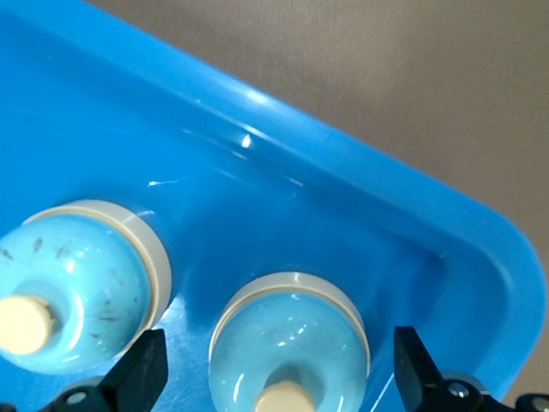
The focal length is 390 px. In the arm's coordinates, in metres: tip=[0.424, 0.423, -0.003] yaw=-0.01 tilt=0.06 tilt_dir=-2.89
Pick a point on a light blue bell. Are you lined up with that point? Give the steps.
Light blue bell: pixel (288, 357)
Spot straight below the gripper: (280, 334)
Gap right in the image ≈ 0.008 m
Gap up in the image ≈ 0.010 m, ignoring height (the point only appears below the landing spot because of the viewpoint)
Image right, in the arm's axes = (cos(yaw), sin(yaw)) = (cos(-0.01), sin(-0.01)) = (1.000, -0.010)
Image up, in the arm's axes = (-sin(yaw), cos(yaw)) = (0.010, 1.000)
Move = gap right · image right + gap up · image up = 0.008 · (1.000, -0.010) + 0.010 · (0.010, 1.000) = (0.008, 0.010) m
Goal = tip + move = (0.424, 0.423) + (0.008, 0.010) = (0.432, 0.433) m
Length of the move = √(0.008² + 0.010²) = 0.013 m
Lined up (within 0.02 m)? 0.013 < 0.02, so yes
